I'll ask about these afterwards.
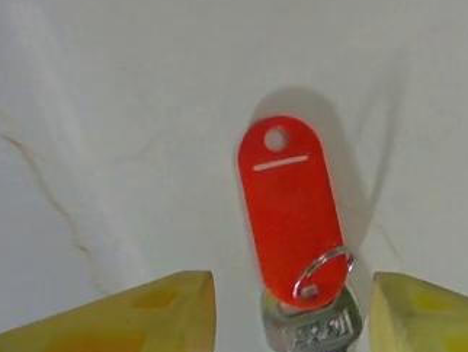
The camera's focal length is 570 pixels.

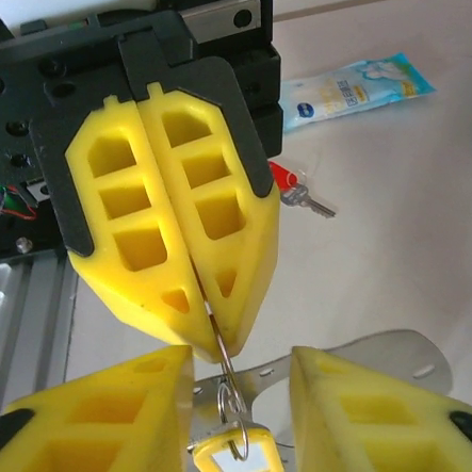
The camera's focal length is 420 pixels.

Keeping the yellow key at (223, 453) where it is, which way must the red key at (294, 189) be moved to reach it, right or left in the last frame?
Left
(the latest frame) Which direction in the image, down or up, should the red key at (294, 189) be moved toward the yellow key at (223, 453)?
Down
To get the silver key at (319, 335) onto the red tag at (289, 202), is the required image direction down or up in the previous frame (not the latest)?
Up
